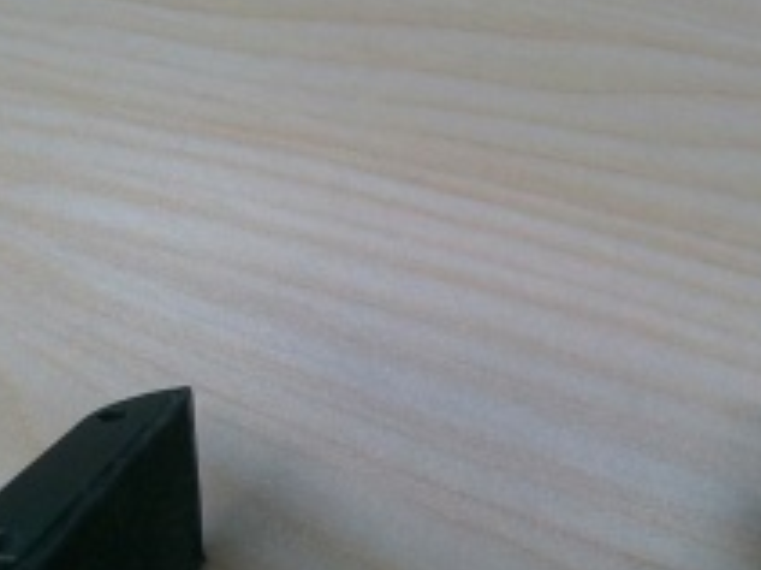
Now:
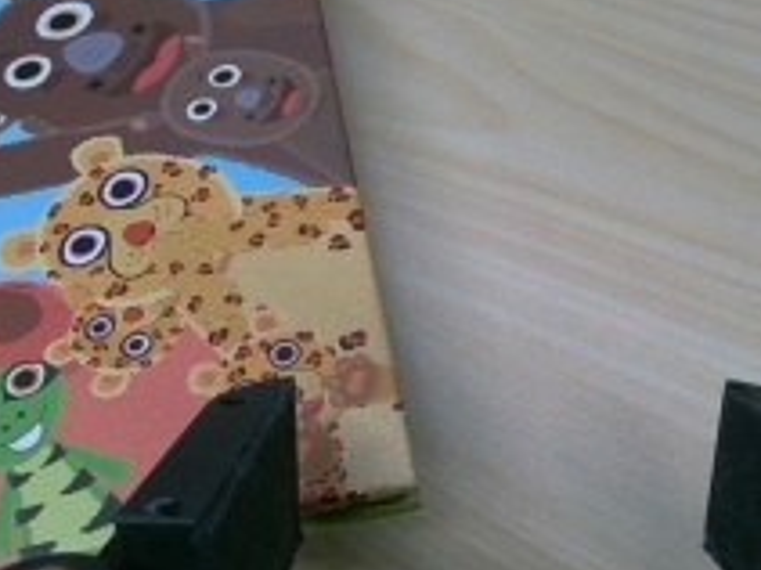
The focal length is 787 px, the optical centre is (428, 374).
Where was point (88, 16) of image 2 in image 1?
out of view
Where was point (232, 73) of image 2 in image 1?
out of view
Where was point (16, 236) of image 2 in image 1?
out of view
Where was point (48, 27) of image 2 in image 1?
out of view
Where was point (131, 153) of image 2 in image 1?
out of view
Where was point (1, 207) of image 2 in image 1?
out of view
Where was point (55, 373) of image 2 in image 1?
out of view
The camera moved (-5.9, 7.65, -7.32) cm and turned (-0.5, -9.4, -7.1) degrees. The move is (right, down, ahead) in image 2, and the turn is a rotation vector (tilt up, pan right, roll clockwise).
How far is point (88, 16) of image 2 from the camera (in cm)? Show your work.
In image 1: out of view, so can't triangulate
Depth by eye ≈ 16.2 cm
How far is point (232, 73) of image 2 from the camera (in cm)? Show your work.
In image 1: out of view, so can't triangulate
Depth by eye ≈ 15.1 cm
